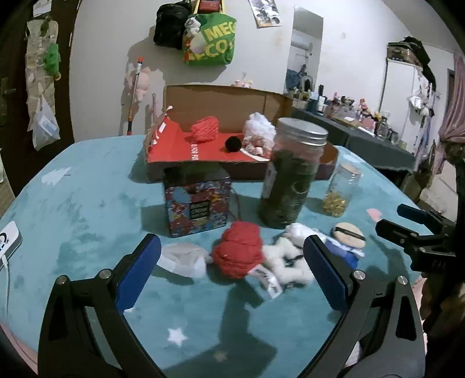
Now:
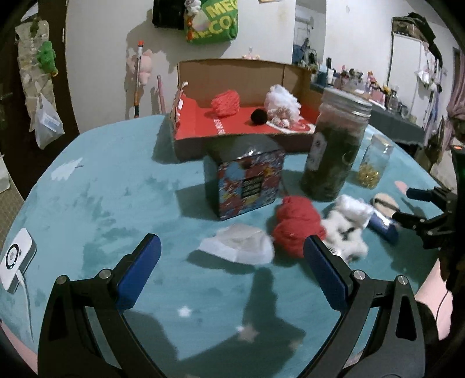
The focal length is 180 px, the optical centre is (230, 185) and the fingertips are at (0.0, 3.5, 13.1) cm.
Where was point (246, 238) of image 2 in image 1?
[184, 254]
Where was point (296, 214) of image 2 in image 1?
[234, 238]
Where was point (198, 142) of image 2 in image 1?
[163, 166]
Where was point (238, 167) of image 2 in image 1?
[183, 191]
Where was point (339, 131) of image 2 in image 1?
[290, 161]
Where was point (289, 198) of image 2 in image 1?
[237, 223]
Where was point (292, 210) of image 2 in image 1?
[232, 234]
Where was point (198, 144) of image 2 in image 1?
[162, 168]
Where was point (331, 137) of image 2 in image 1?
[283, 166]
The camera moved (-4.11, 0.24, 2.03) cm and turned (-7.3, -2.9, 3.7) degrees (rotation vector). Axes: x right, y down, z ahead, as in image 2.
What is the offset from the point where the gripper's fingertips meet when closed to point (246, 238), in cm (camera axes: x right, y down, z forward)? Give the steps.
Match in image 1: (184, 254)
Lens distortion: too large to triangulate
Estimated depth: about 13.1 cm
Right of the camera = (x - centre x) * depth / focal length = (246 - 230) * 13.1 / 180 = 1.2 cm
Down from the camera = (y - centre y) * depth / focal length = (238 - 185) * 13.1 / 180 = 3.9 cm
Offset = (right, down, depth) - fingertips = (1.2, 3.9, 13.1) - (0.0, 3.5, 13.1) = (1.2, 0.4, 0.0) cm
Between the fingers? yes
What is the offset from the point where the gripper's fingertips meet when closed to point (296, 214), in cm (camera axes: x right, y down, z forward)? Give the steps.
Match in image 1: (234, 238)
Lens distortion: small
Corrected for the turn = (234, 238) rotated by (7.3, 2.9, -3.7) degrees = (245, 213)
Shift in x = 245 - 296 = -51 px
Pixels from centre = 245 - 230 = 15 px
Depth = (focal length * move right - pixels from centre * move ahead) / shift = (180 * (-4.11) - 15 * 2.03) / (-51) = (-739.8 - 30.45) / (-51) = -770.25 / (-51) = 15.1 cm
Right of the camera: about 5.8 cm
Down from the camera: about 2.6 cm
Offset = (right, down, depth) - fingertips = (5.8, 2.6, 15.1) - (0.0, 3.5, 13.1) = (5.8, -0.9, 2.0) cm
Between the fingers? no
